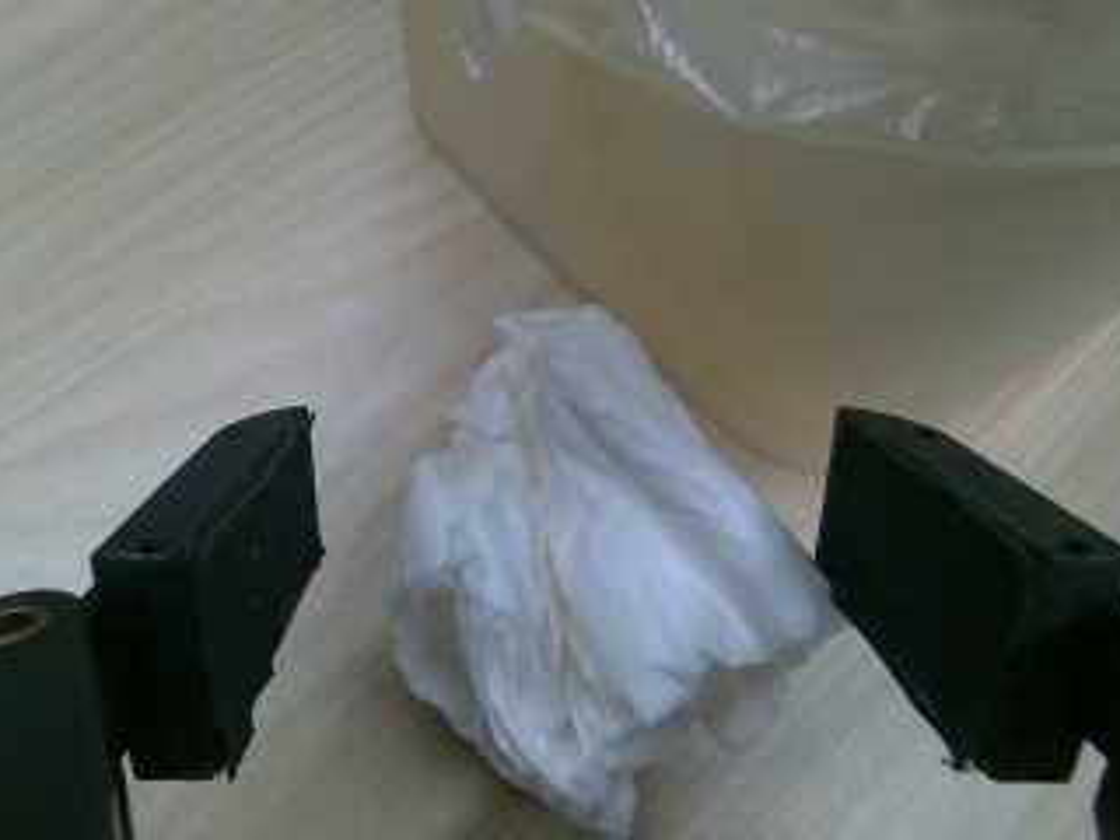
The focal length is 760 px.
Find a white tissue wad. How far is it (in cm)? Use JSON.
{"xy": [614, 610], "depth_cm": 8.1}
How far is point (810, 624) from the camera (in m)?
0.082
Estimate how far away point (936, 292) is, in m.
0.090
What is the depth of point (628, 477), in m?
0.088
